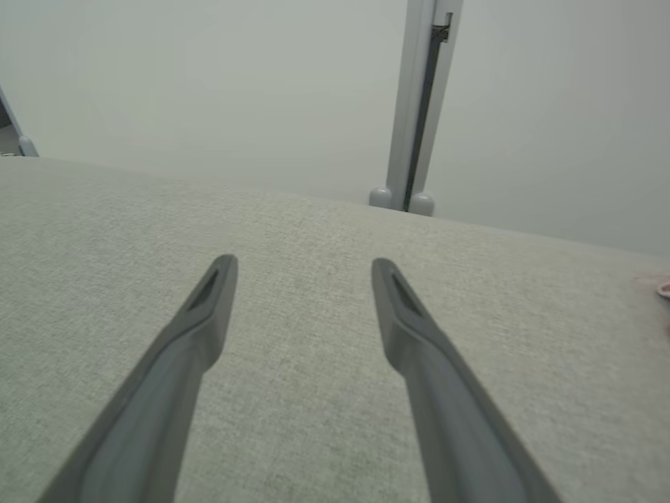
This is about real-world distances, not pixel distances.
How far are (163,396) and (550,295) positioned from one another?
9.50 inches

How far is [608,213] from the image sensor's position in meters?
0.515

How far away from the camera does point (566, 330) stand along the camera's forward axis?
205 millimetres

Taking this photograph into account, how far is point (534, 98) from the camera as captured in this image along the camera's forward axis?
18.30 inches

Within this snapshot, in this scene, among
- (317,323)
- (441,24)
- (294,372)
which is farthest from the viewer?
(441,24)

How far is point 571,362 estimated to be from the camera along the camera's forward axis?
0.609ft

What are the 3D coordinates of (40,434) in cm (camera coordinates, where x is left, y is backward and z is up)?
(13.2, -13.8, -8.3)

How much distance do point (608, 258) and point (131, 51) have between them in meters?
0.776

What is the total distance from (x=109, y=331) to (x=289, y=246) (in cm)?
13.0

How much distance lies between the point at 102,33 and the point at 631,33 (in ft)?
2.708

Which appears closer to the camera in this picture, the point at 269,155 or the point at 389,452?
the point at 389,452

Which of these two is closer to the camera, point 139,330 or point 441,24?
point 139,330

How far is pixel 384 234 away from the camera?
28.4 centimetres

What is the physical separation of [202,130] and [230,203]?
0.415m

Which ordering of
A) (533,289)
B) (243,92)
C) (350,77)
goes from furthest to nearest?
(243,92)
(350,77)
(533,289)

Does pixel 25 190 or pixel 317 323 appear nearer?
pixel 317 323

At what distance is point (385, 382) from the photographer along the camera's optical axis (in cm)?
16.9

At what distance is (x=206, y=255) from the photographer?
0.801 feet

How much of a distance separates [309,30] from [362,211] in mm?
344

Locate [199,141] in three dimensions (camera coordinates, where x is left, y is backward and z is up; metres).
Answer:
(0.276, -0.668, 0.225)

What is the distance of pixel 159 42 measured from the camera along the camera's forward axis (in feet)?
1.876

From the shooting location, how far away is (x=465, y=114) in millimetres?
503

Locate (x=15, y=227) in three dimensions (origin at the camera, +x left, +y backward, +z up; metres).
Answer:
(0.280, -0.269, 0.021)
